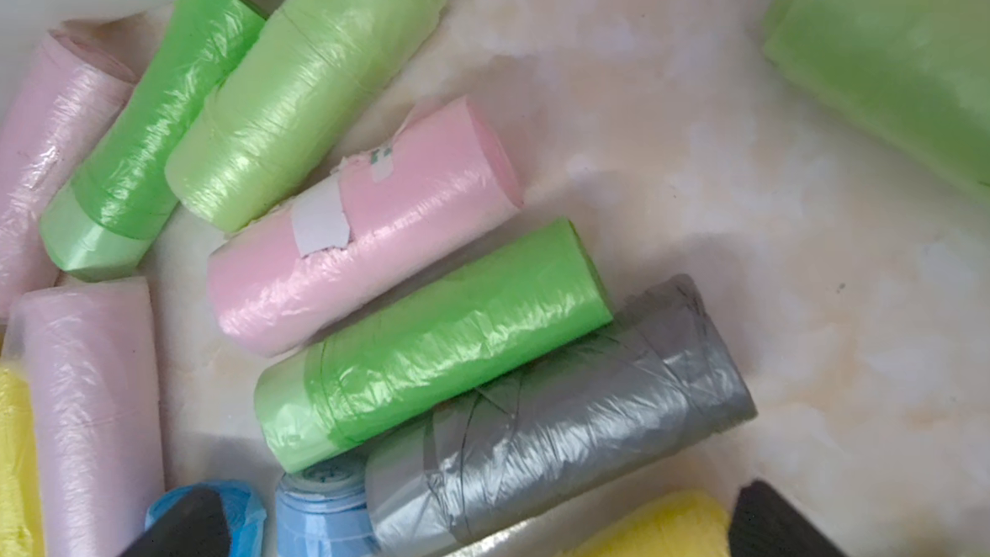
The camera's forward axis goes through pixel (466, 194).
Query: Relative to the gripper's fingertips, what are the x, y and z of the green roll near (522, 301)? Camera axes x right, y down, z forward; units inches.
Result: (0.8, -0.6, 4.4)
